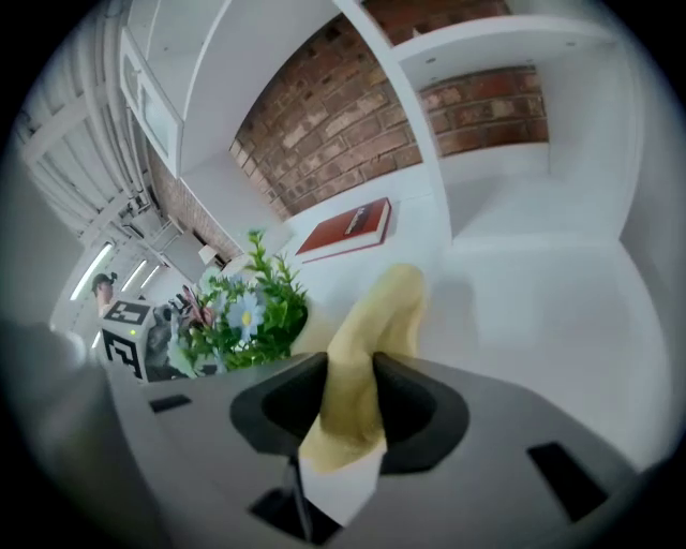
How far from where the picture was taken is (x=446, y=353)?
0.144 m

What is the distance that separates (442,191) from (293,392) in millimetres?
244

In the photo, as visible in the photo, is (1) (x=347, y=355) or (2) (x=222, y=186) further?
(2) (x=222, y=186)

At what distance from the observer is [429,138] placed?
0.138 meters

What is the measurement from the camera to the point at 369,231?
324 mm

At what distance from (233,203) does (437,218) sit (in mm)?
733

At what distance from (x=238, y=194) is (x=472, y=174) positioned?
2.684 ft

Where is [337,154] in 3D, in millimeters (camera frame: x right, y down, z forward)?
(-38, -397, 474)

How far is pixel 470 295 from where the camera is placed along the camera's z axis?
16.9cm

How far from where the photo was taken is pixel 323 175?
1.818ft

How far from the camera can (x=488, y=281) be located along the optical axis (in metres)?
0.165

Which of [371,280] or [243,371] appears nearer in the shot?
[243,371]

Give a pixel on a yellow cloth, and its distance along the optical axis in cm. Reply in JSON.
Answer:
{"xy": [362, 360], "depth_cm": 9.6}

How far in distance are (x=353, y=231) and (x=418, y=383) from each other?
1.084 feet

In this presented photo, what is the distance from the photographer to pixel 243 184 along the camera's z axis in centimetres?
58.9

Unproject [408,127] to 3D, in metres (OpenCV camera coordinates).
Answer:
(0.162, -0.390, 0.331)

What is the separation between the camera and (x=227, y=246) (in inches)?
62.77

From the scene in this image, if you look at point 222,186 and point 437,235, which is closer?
point 437,235
